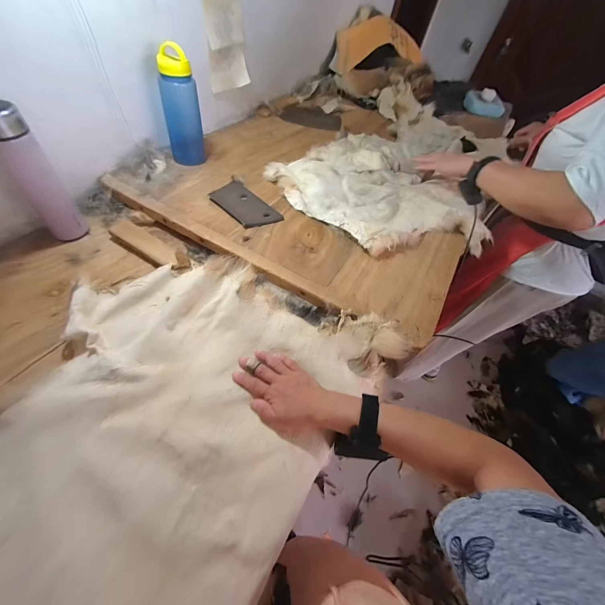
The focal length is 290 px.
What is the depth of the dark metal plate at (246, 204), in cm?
64.4
